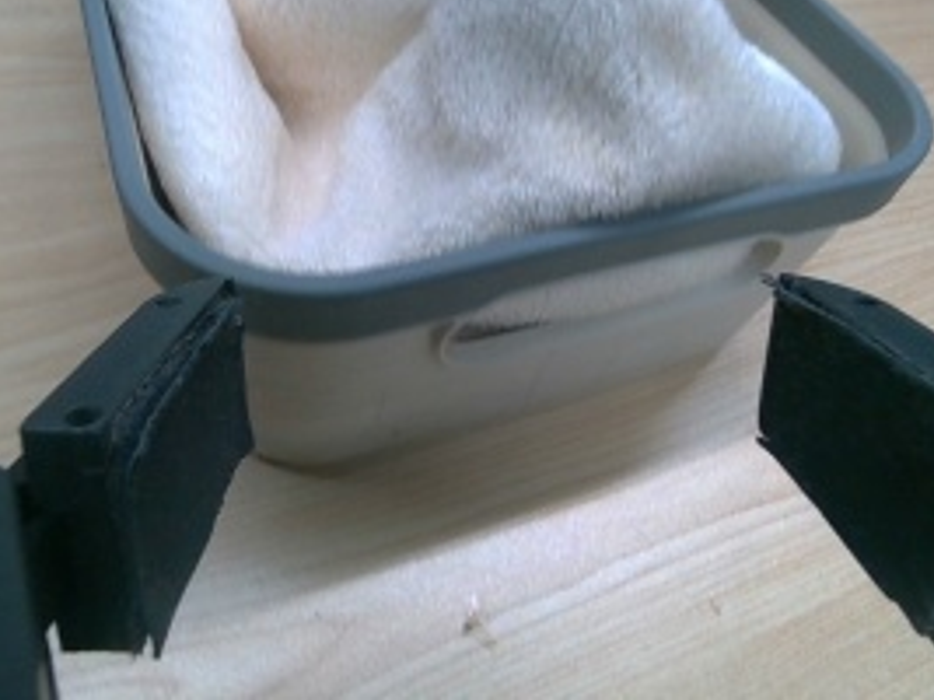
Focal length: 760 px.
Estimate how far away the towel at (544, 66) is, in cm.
15.6
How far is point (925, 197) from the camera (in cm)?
31.5
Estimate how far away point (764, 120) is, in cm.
14.7
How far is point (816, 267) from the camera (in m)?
0.28
